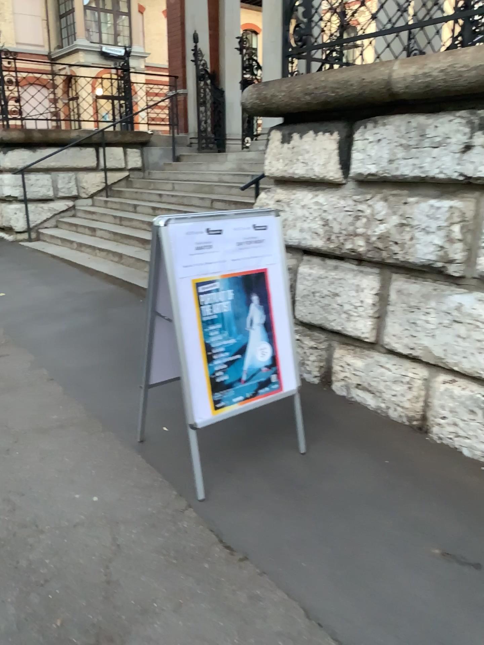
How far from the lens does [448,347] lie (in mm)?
2645

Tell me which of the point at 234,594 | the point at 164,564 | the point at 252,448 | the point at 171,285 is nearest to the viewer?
the point at 234,594

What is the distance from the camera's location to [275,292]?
2424 millimetres

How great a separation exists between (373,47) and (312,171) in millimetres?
724

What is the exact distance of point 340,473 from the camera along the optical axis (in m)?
2.46

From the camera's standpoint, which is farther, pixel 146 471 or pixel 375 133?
pixel 375 133

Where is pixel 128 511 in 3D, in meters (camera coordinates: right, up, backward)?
(-0.46, -0.80, -2.19)

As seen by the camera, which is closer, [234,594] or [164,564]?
[234,594]

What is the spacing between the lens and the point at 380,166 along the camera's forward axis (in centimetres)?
283

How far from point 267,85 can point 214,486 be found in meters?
2.41

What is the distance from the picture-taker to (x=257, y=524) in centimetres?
213

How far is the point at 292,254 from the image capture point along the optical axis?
11.4 feet

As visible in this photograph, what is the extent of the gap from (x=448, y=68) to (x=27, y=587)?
2.65 metres

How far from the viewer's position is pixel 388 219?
286 centimetres

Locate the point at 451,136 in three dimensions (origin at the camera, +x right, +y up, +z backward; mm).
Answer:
(986, 842, -2518)

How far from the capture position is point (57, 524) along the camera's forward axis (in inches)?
82.9

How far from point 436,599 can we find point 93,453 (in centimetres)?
160

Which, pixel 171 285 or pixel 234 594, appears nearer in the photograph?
pixel 234 594

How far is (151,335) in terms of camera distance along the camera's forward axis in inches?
96.0

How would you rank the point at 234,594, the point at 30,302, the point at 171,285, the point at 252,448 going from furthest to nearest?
1. the point at 30,302
2. the point at 252,448
3. the point at 171,285
4. the point at 234,594

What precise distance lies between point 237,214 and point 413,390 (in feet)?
4.40

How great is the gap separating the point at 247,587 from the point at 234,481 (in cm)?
60

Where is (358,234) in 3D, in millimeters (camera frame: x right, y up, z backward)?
(657, 456, -3014)
